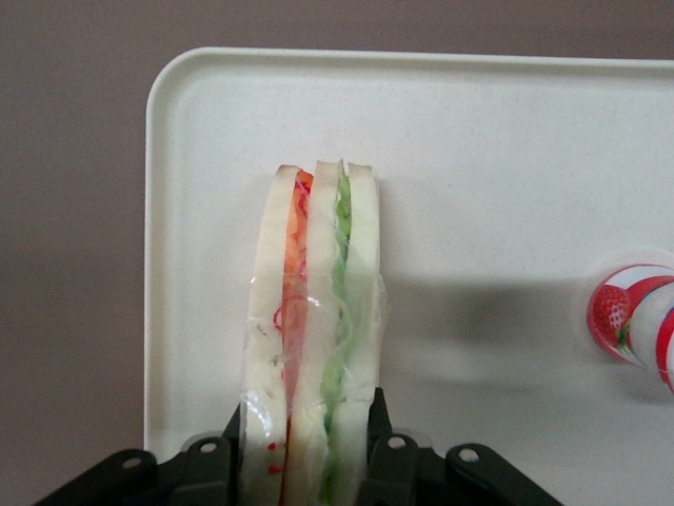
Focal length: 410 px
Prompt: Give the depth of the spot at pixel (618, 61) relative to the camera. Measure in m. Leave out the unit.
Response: 0.182

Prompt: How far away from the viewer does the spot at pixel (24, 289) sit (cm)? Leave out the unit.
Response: 24.0

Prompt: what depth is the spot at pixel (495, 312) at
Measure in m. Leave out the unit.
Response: 0.206

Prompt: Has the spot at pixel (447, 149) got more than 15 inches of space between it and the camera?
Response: No.

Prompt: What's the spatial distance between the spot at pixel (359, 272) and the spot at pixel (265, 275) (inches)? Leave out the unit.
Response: 1.5

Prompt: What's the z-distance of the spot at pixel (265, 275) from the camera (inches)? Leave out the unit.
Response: 6.3

